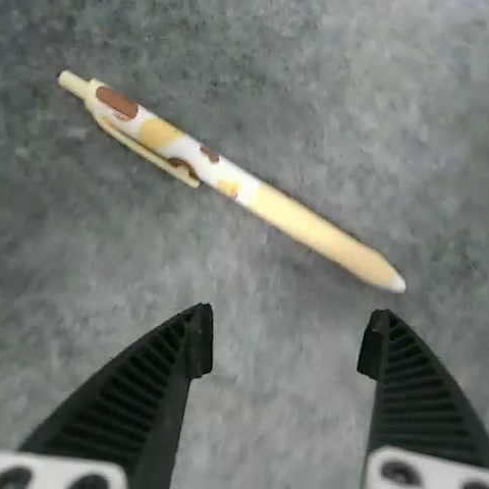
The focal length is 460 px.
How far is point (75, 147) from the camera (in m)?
0.17
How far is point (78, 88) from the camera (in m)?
0.17
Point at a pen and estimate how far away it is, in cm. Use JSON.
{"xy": [222, 178], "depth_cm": 17.2}
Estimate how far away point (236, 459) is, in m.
0.18
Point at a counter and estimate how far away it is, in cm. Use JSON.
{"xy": [446, 92], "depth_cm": 18.5}
